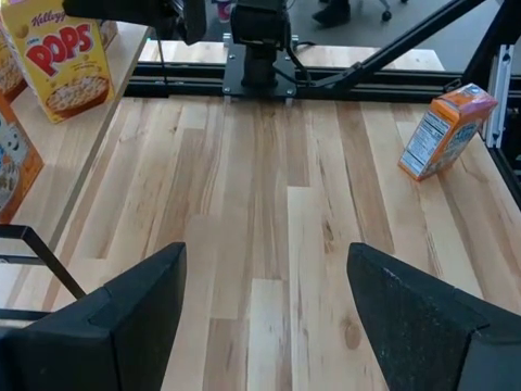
the cereal box near (55, 41) sideways correction	17.7 cm left.
end effector to the cereal box near (55, 41) axial	24.5 cm.
